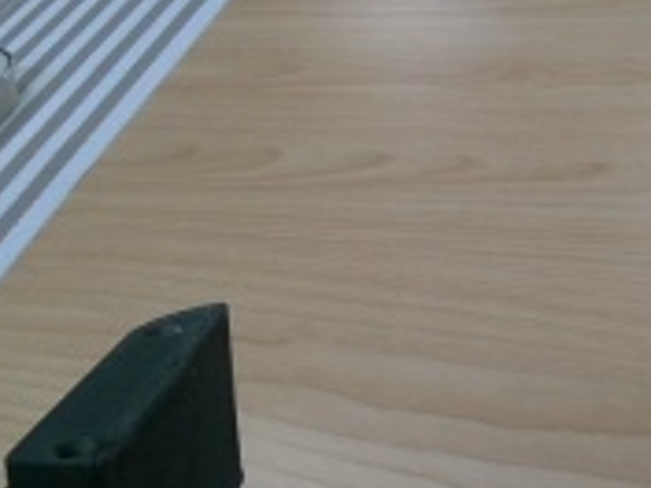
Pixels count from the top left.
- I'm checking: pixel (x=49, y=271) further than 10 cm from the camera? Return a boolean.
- true
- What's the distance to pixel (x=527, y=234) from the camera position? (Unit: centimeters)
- 26.9 cm
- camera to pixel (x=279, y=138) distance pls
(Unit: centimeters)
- 35.3 cm
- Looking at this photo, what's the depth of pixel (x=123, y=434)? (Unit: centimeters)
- 7.2 cm
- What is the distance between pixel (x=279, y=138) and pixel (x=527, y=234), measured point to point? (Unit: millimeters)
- 128 mm
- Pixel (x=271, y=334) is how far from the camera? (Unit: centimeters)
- 27.0 cm
